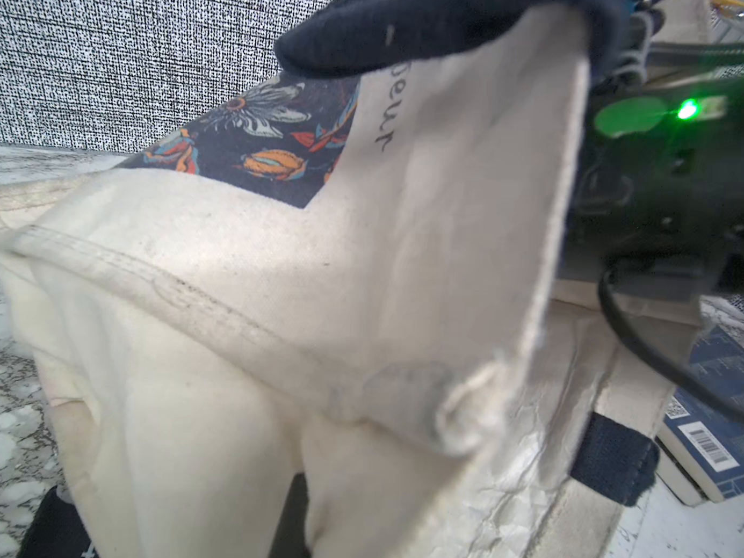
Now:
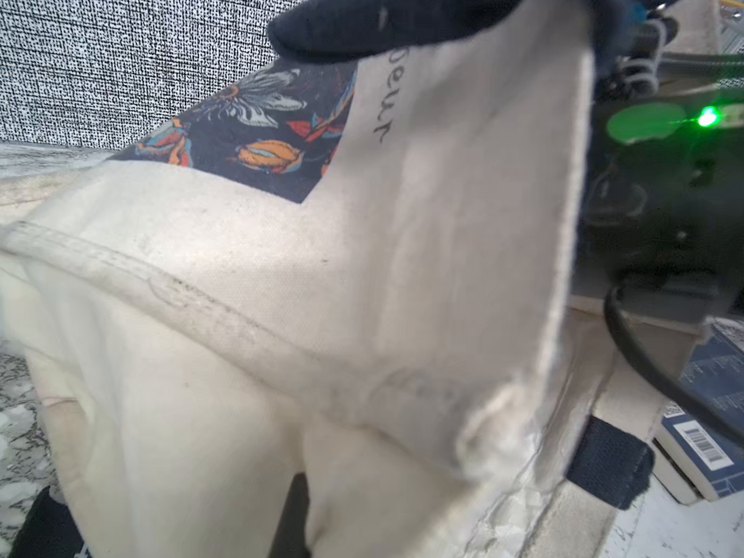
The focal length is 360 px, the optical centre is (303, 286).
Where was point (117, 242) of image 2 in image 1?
[126, 245]
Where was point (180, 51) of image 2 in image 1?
[184, 54]
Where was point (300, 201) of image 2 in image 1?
[302, 206]
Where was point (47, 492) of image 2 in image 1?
[54, 492]
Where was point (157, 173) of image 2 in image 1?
[164, 180]
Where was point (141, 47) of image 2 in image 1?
[145, 50]
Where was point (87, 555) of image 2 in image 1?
[94, 554]
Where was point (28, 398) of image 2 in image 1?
[35, 399]
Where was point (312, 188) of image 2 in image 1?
[315, 195]
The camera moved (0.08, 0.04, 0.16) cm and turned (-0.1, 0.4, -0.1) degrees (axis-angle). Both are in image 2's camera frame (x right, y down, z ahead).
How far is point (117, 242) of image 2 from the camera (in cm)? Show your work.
Same point in image 1: (126, 245)
Lens distortion: small
Corrected for the turn = (126, 245) rotated by (0.1, -0.4, 0.1) degrees = (123, 244)
Parallax in x = 123 - 117 = 6 px, too small to triangulate
Depth: about 11.5 cm
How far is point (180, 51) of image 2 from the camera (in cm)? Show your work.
Same point in image 1: (184, 54)
Lens distortion: small, but non-square pixels can throw off triangulation
Depth: about 41.5 cm
